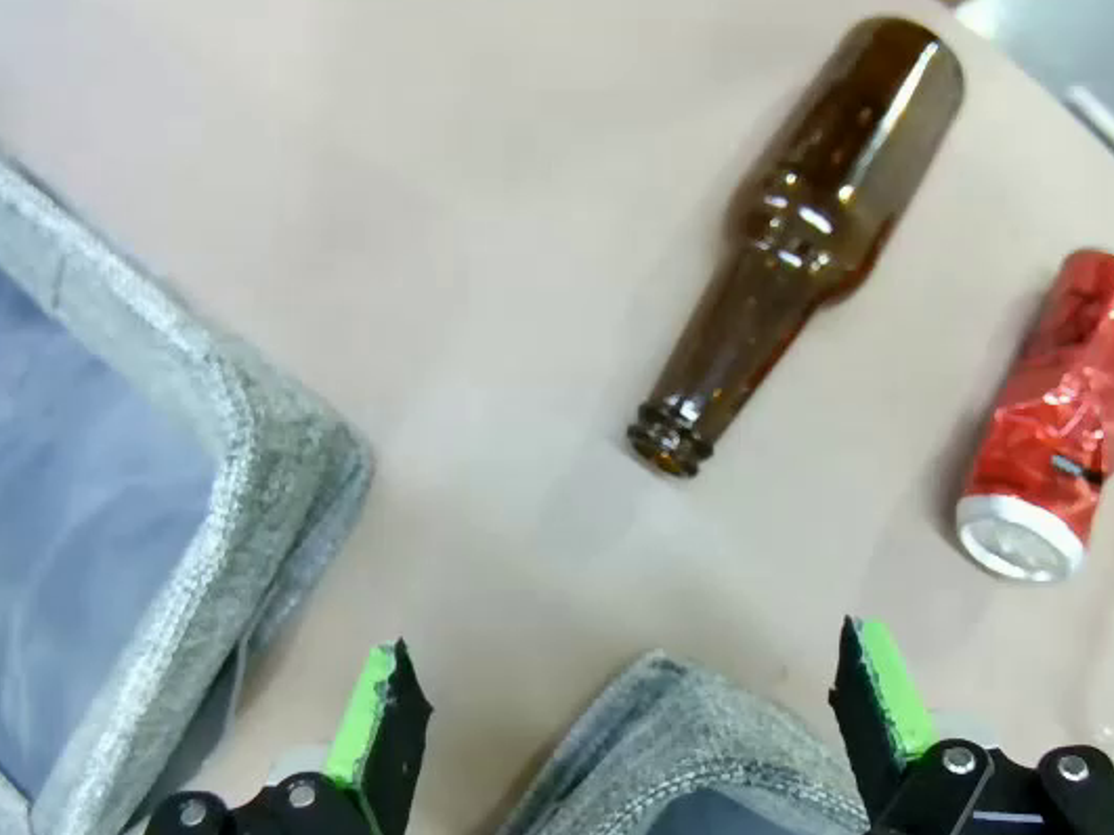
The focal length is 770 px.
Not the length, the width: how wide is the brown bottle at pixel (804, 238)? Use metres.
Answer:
about 0.045 metres
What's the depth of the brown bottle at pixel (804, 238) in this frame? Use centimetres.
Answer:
about 22.6 centimetres
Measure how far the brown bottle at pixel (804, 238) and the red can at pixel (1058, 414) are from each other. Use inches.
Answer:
about 4.3 inches
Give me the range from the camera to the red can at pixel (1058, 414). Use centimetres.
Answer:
about 23.3 centimetres
